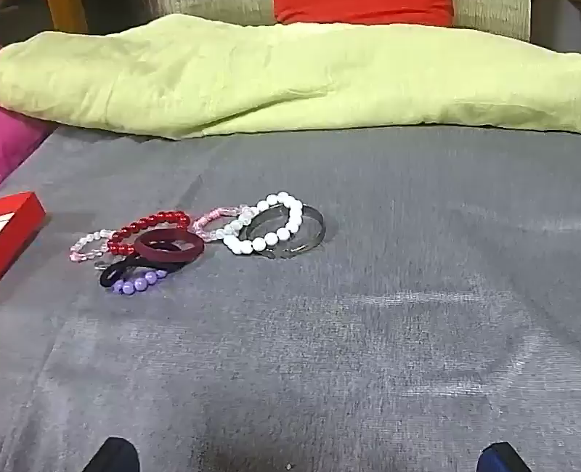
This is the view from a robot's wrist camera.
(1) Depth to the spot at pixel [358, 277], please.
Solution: 0.292 metres
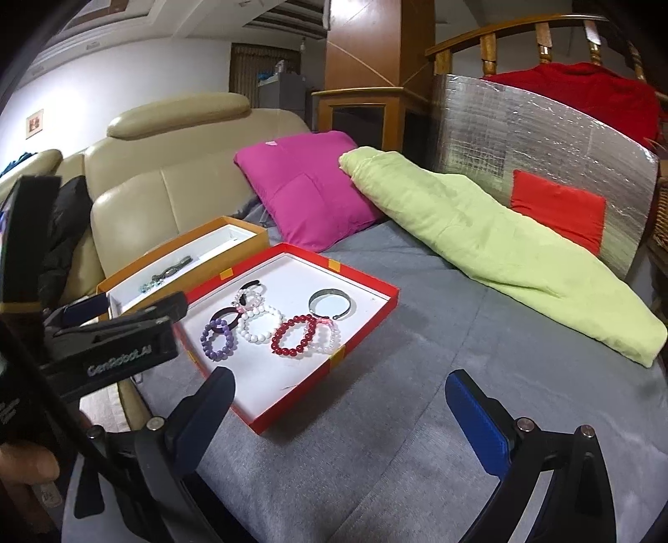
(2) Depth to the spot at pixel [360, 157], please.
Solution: 0.535 metres
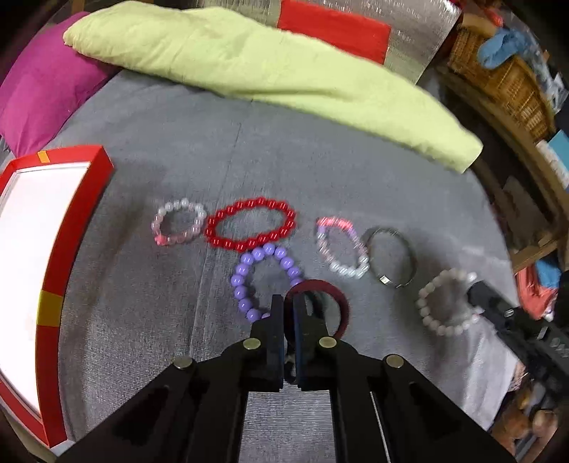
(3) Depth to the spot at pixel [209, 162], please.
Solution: 0.195 metres
